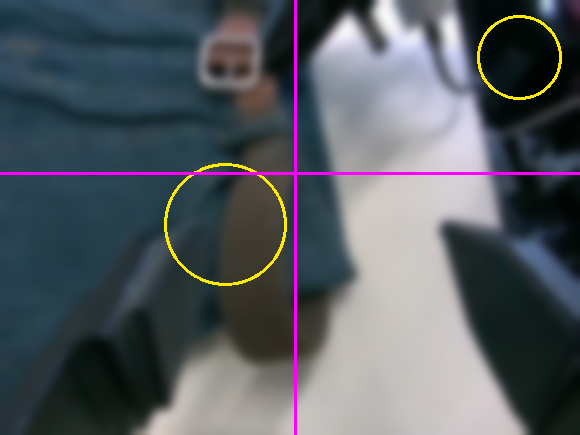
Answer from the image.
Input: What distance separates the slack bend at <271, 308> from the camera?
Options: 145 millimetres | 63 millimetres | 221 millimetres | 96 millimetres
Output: 145 millimetres
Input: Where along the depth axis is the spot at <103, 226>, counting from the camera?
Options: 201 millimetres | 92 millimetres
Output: 201 millimetres
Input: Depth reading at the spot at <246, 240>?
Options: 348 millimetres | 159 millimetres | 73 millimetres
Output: 159 millimetres
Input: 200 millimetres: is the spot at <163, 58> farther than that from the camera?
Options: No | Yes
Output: Yes
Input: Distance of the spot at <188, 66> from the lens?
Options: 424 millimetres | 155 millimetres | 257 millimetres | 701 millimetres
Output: 257 millimetres
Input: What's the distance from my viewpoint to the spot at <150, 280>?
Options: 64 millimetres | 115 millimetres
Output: 64 millimetres
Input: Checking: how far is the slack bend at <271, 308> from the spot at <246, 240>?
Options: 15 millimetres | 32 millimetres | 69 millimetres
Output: 32 millimetres
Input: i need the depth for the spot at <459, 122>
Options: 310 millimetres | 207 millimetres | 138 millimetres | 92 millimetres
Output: 310 millimetres
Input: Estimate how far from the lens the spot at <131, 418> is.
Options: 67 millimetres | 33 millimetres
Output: 67 millimetres
